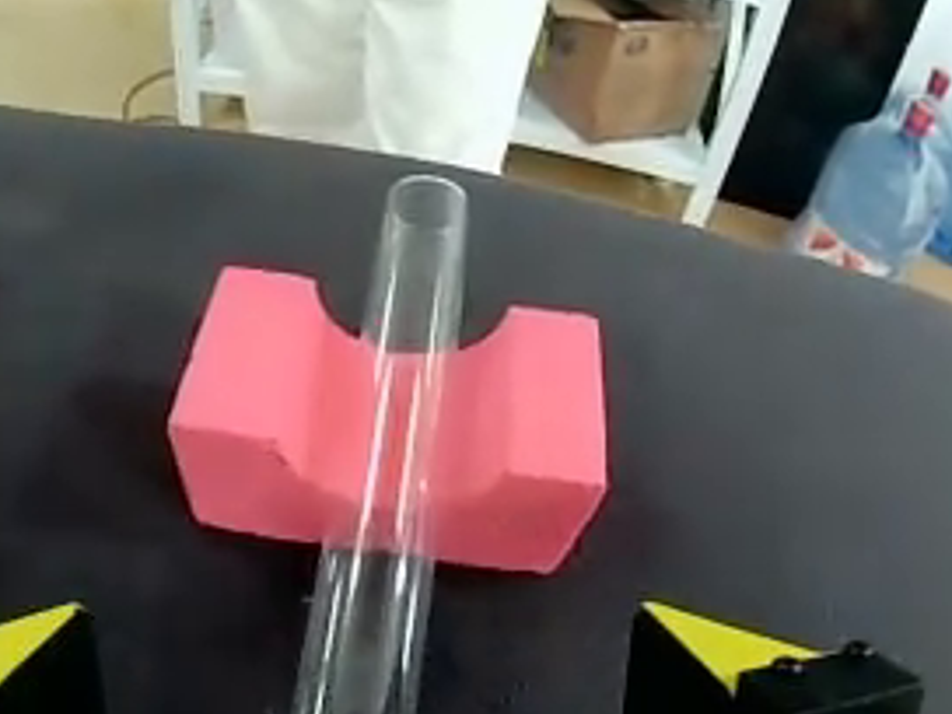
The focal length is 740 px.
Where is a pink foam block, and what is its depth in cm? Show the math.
Position in the image: (519, 467)
Edge pixels: (175, 394), (606, 451)
Span in pixels = √((606 - 175)² + (451 - 394)²) = 435 px
Actual span ≈ 7.8 cm
Distance = focal length × actual span / span in pixels = 740 × 7.8 / 435 = 13.3 cm
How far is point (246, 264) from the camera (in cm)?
21.0
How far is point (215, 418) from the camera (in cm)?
12.8
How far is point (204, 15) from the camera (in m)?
1.45
